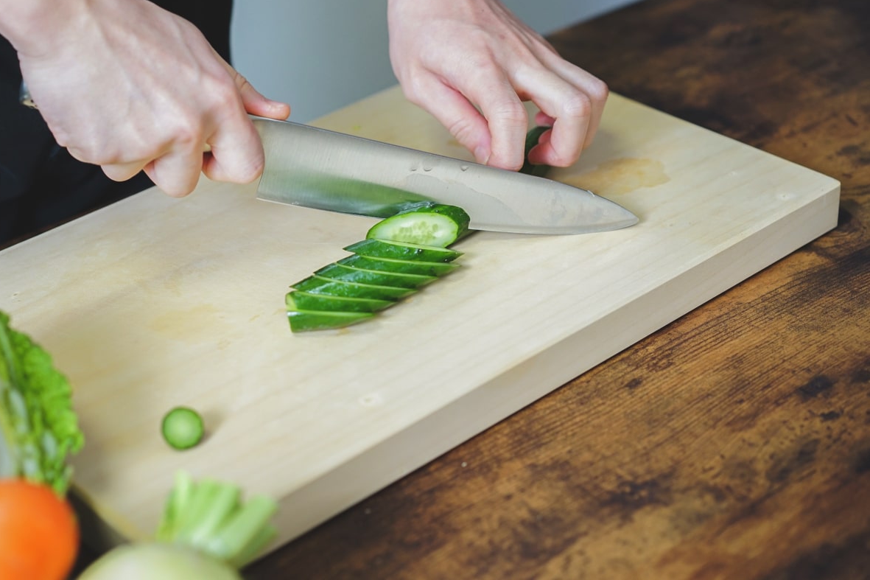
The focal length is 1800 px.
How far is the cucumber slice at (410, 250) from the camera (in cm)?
84.3
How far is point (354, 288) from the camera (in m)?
0.821
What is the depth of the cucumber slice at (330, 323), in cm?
81.1
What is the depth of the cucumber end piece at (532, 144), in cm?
94.1
